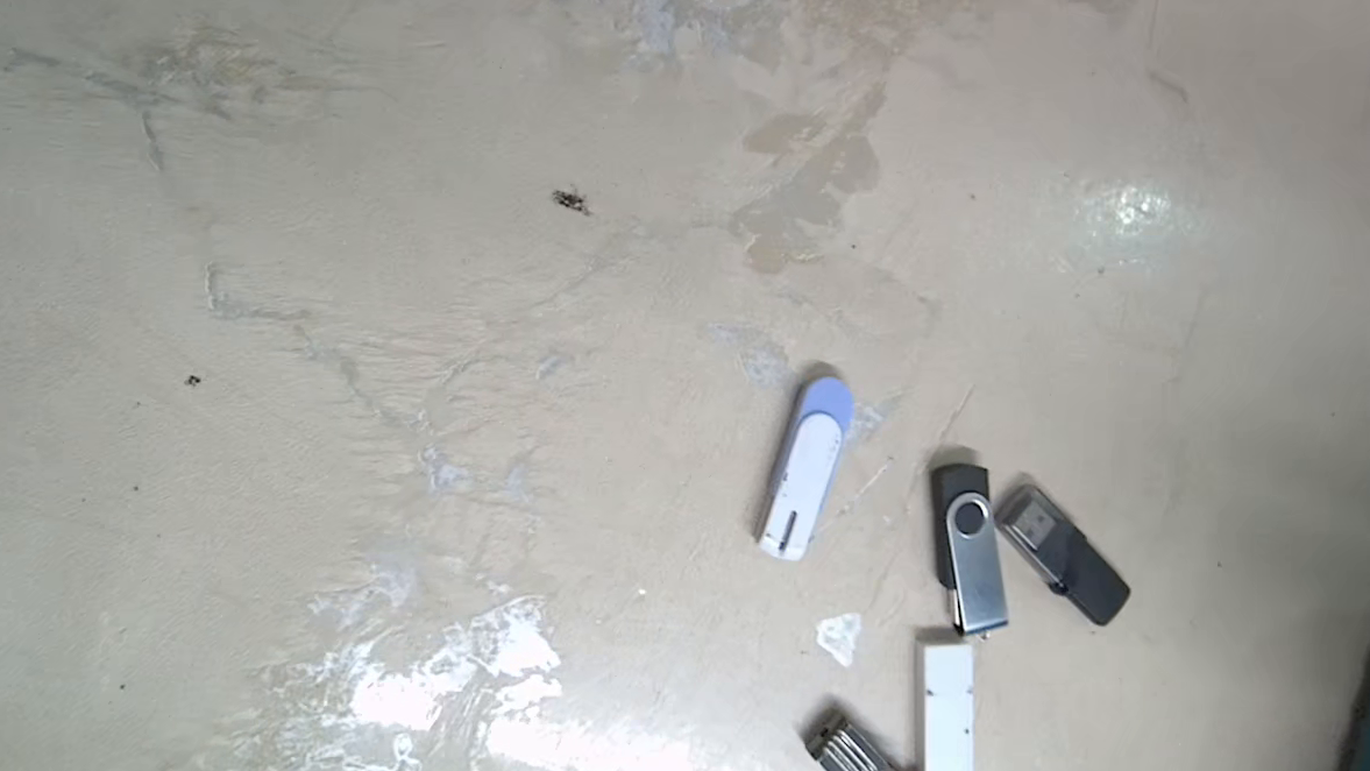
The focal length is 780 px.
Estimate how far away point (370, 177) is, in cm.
25.6
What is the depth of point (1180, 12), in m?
0.29
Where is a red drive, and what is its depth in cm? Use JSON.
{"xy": [863, 764], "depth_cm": 26.8}
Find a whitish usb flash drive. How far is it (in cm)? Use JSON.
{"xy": [824, 404], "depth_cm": 26.7}
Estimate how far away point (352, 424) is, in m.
0.26
